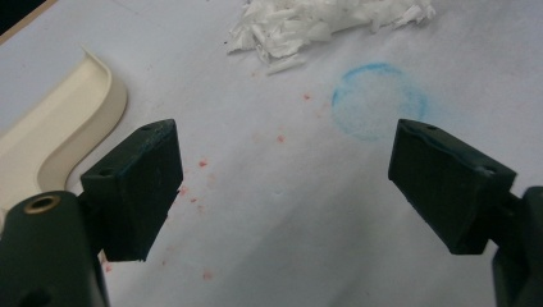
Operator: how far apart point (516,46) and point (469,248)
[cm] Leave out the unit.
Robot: 12.1
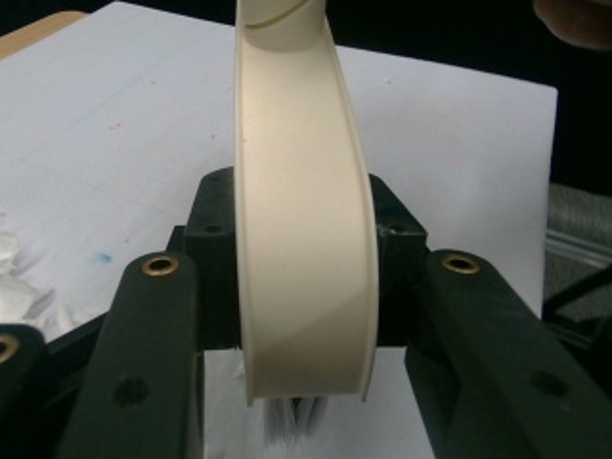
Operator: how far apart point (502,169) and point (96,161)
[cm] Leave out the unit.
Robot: 29.4
